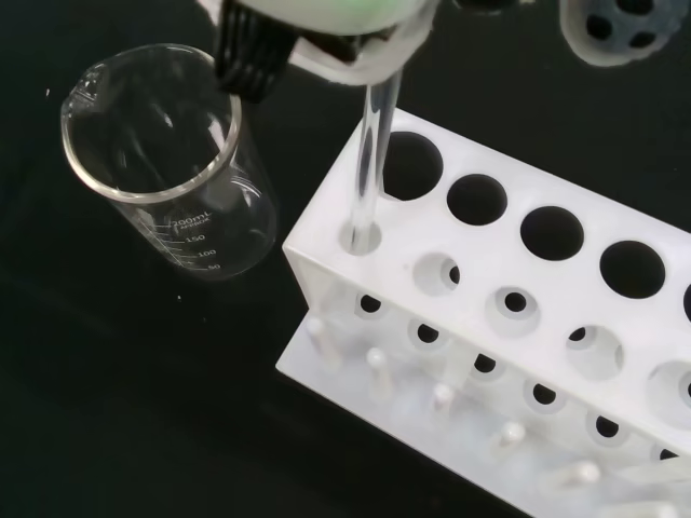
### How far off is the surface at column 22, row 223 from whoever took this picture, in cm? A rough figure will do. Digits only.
35

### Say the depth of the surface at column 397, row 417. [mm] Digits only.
294

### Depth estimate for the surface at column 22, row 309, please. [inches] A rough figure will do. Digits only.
13

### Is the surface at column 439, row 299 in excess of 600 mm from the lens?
no

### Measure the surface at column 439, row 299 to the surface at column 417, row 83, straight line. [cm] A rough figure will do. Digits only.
17

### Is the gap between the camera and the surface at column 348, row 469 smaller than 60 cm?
yes

